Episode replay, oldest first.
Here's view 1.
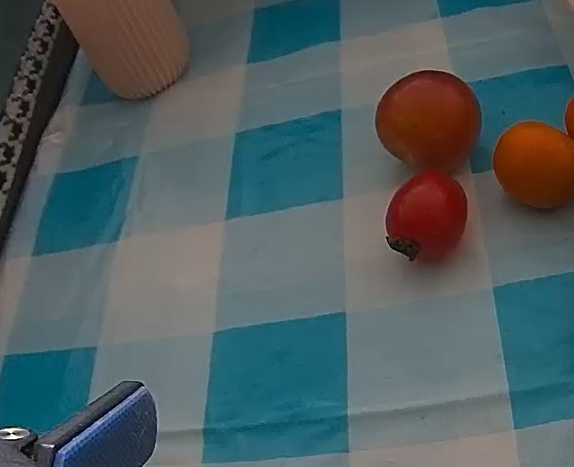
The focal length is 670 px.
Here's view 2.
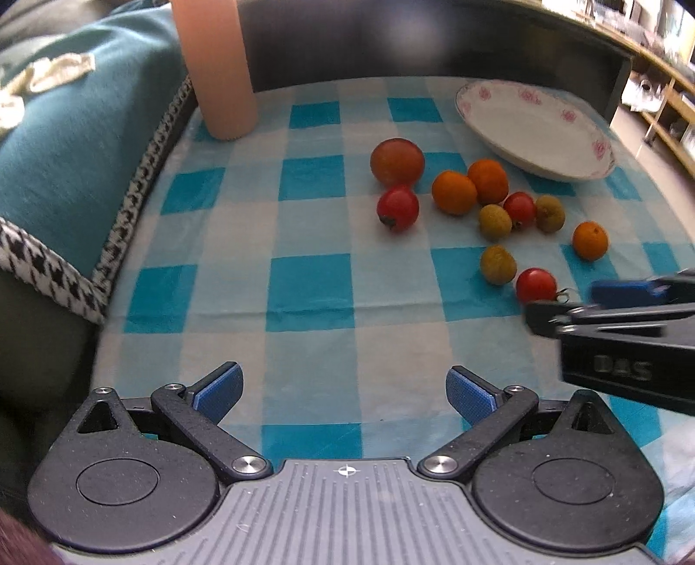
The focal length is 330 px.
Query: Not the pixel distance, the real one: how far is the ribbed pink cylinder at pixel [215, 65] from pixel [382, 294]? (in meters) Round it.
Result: Around 0.25 meters, point to point.
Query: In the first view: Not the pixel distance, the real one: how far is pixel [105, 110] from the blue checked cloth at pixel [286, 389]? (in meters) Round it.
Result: The distance is about 0.23 meters.
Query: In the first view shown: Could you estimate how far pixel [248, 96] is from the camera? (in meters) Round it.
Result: Roughly 0.36 meters from the viewpoint.
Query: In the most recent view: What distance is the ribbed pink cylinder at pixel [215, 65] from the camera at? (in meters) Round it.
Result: That's 0.23 meters.
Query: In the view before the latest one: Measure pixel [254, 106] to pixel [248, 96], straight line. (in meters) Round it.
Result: roughly 0.01 meters
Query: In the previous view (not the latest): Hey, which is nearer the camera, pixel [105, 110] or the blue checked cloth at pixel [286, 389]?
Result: The blue checked cloth at pixel [286, 389] is in front.
